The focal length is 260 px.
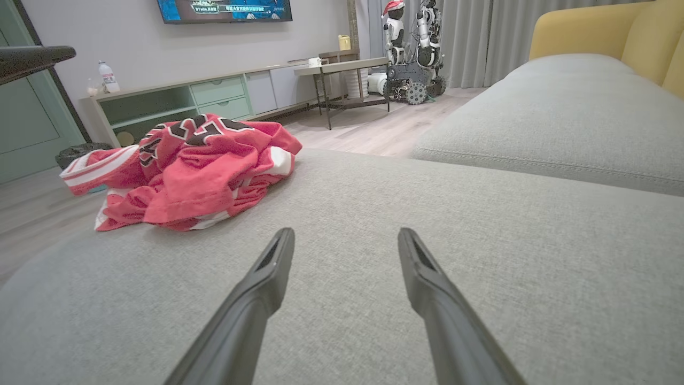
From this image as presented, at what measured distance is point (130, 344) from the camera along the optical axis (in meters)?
0.169

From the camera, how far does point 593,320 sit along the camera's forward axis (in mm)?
130

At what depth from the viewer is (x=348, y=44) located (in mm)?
2812

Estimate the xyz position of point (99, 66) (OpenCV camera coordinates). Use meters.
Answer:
(-1.480, -0.902, 1.526)

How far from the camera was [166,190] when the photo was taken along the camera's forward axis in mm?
266

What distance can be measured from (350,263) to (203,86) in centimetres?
212.4

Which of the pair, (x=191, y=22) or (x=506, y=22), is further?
(x=506, y=22)

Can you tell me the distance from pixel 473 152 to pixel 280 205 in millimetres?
379

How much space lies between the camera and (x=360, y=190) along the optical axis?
0.295 metres

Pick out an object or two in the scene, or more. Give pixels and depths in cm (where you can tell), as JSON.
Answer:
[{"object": "wall-mounted screen", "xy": [224, 10]}, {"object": "grey wall", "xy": [133, 43], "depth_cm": 170.1}, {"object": "grey sofa", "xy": [481, 240], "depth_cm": 19.4}]

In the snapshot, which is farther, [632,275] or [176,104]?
[176,104]

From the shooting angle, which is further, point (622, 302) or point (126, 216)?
point (126, 216)

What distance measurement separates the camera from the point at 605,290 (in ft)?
0.470

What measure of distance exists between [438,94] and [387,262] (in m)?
3.101

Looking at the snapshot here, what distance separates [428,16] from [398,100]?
2.521 ft

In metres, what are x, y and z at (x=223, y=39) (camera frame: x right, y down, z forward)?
(-0.996, -1.449, 2.148)

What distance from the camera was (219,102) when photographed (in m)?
1.942

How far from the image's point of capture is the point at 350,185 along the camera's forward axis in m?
0.310
